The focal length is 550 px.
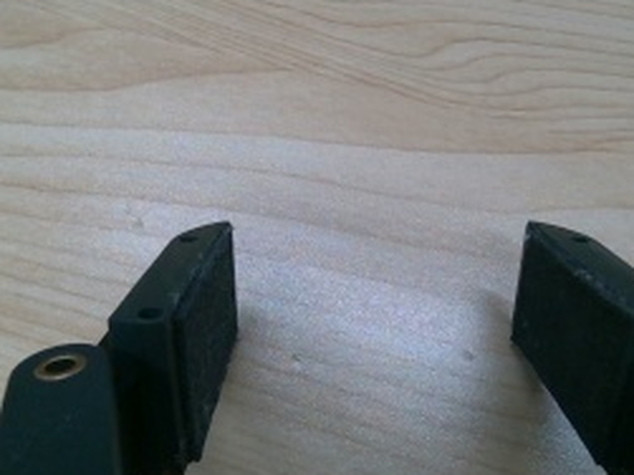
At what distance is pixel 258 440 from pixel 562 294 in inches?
2.32

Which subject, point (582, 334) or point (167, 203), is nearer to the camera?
point (582, 334)

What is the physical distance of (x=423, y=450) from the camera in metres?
0.099

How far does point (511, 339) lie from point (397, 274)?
2.6 centimetres

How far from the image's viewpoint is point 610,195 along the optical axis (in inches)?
4.89

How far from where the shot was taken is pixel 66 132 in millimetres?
137

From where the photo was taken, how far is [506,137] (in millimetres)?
133

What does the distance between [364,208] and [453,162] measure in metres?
0.025

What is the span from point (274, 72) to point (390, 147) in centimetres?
3.8

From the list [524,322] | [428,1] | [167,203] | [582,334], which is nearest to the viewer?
[582,334]

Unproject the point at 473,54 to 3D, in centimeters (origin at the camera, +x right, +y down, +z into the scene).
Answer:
(4.2, -4.9, 14.7)

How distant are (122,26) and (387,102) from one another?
78mm

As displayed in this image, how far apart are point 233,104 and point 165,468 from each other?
9.4cm

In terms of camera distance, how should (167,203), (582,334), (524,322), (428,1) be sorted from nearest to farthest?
(582,334)
(524,322)
(167,203)
(428,1)

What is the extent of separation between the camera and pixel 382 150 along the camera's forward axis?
13.2cm

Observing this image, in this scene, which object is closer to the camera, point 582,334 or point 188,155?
point 582,334

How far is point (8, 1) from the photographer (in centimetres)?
16.1

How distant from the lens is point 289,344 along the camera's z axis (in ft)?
0.359

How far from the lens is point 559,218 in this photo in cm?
12.2

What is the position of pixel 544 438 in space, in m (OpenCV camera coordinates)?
(0.042, 0.037, 0.099)

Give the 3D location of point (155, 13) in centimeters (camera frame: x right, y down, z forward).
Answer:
(-4.6, -6.3, 15.7)

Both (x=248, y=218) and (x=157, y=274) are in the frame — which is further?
(x=248, y=218)

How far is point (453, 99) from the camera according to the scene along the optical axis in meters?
0.139
